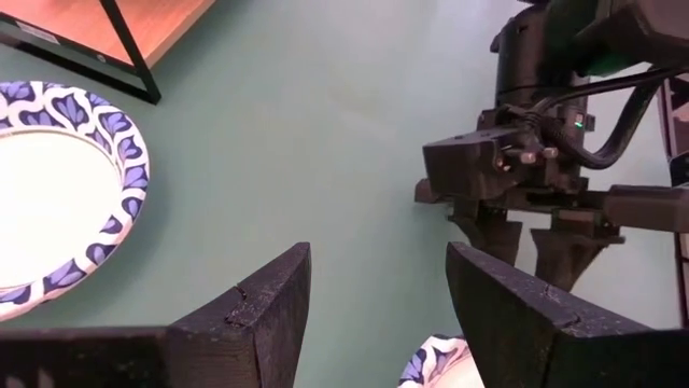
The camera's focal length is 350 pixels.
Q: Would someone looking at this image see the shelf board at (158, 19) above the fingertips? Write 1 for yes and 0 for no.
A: 1
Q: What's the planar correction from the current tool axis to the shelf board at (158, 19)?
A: 18.5 centimetres left and 10.0 centimetres up
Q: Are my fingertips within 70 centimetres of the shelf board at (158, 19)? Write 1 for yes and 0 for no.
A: 1
